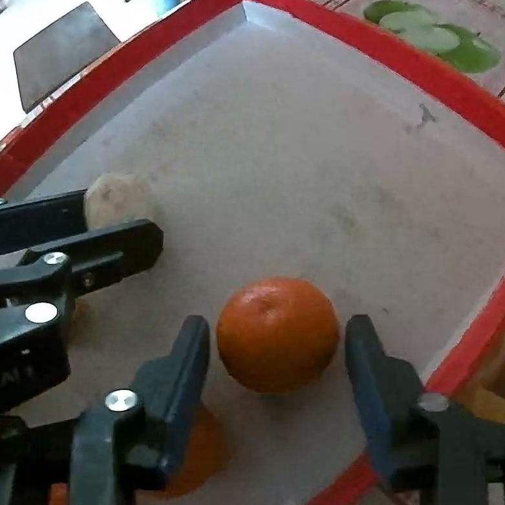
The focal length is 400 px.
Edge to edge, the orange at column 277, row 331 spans 1.3in.
